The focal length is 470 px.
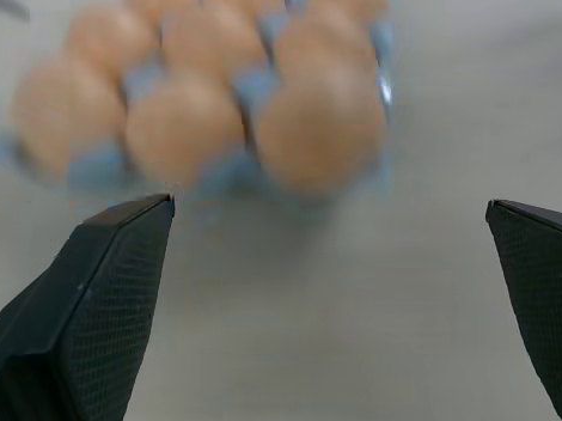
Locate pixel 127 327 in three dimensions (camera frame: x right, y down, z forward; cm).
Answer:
(-2.4, 1.8, 7.6)

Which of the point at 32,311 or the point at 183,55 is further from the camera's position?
the point at 183,55

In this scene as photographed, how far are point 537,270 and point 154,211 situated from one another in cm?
7.1

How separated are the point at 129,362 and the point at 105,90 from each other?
0.125 metres

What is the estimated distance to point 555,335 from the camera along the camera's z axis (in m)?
0.075

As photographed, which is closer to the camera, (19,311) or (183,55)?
(19,311)

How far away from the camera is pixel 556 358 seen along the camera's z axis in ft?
0.244

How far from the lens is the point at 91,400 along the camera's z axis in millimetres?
66

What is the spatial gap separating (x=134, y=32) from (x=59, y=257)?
0.496 feet

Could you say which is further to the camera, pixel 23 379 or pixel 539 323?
pixel 539 323

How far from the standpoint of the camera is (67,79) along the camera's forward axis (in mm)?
169

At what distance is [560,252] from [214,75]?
12.9 cm

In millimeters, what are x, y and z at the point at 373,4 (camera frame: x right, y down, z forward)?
(42, -94, 207)

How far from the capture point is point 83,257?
70mm

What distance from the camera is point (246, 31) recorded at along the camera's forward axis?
182 mm

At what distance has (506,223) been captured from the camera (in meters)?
0.095

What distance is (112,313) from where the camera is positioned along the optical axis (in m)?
0.071
